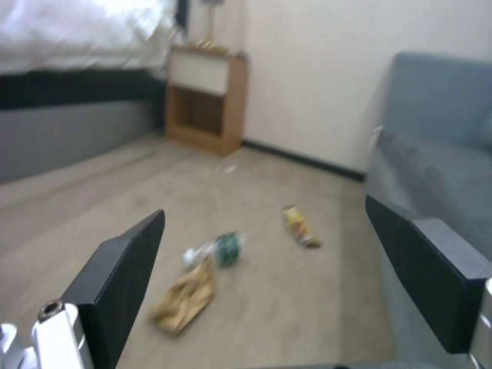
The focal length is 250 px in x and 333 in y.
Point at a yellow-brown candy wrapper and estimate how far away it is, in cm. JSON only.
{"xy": [300, 226], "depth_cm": 92.9}
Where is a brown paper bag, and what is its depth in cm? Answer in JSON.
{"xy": [184, 299], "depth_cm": 52.1}
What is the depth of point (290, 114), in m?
1.62
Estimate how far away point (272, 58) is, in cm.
159.5
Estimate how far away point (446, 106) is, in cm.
118.0
